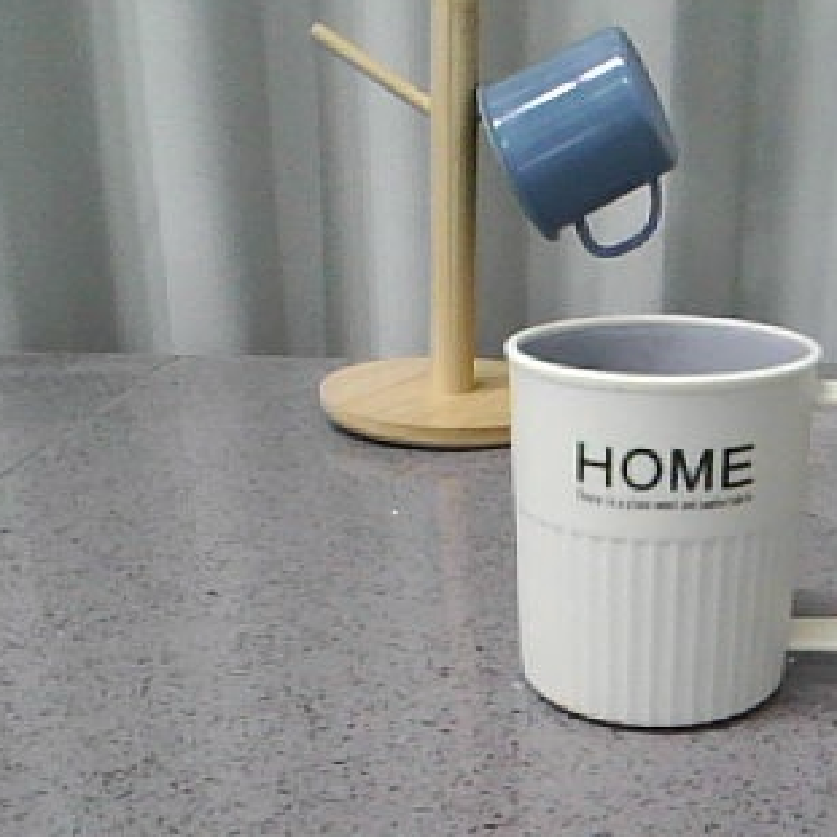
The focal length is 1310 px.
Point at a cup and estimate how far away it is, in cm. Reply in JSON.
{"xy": [668, 515], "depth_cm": 31.7}
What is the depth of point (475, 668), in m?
0.377
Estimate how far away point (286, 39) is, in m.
0.717
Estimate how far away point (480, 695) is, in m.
0.361
